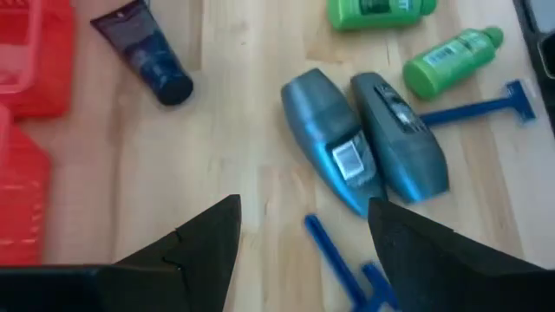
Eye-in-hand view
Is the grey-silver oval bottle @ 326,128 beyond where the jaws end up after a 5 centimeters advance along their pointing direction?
yes
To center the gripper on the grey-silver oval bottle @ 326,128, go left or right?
right
